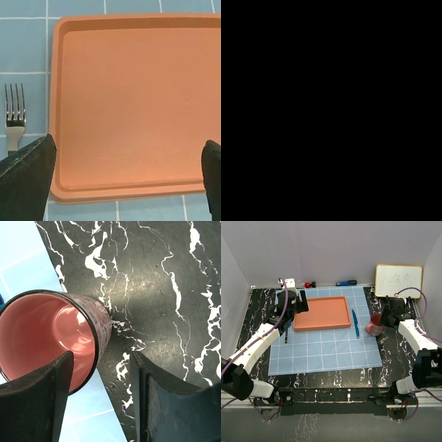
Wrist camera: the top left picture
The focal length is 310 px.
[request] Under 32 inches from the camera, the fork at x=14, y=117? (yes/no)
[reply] Yes.
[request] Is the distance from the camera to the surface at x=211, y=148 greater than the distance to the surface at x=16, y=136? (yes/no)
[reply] No.
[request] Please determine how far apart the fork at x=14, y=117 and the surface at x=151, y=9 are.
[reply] ~9.6 inches
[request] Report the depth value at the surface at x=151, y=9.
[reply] The depth is 17.8 inches.
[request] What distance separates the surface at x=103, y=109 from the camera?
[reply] Around 15.3 inches.
